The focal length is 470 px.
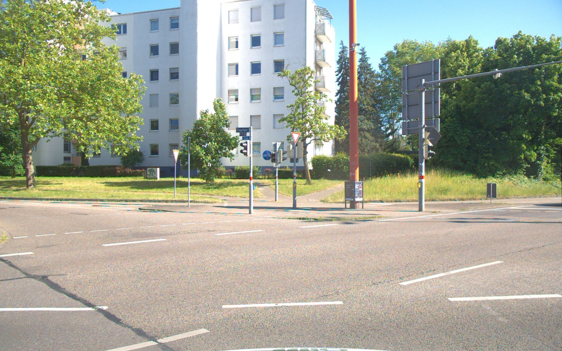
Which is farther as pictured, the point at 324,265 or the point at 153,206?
the point at 153,206

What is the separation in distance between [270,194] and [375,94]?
1757 inches

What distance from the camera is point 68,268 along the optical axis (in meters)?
8.37

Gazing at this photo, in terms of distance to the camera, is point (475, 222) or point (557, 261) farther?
point (475, 222)

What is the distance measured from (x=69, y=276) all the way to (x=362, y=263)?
4.97m

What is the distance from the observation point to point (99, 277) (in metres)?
7.64

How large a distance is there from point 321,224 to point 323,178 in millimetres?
24593

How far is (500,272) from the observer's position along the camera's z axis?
7522mm

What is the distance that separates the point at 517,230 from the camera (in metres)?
13.3

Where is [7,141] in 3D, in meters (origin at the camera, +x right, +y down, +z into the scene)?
(-28.34, -3.00, 48.09)

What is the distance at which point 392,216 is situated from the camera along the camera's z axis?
1867cm

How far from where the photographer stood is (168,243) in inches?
444

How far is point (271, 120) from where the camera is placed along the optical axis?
5035cm

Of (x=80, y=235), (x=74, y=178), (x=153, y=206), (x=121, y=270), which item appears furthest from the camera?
(x=74, y=178)

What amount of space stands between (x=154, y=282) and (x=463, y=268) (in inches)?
198

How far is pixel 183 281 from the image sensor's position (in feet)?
24.1

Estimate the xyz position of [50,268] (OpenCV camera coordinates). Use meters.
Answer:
(-4.19, 1.62, 8.41)

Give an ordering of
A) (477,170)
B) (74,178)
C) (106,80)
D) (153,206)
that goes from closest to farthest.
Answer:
(153,206) → (106,80) → (477,170) → (74,178)

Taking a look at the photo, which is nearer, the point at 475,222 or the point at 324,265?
the point at 324,265

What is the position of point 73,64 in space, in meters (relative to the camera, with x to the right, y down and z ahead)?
(-14.11, -6.87, 31.44)

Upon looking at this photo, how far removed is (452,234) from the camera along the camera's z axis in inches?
498

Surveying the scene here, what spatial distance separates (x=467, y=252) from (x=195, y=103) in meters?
41.9

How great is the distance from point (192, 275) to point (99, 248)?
3.98m
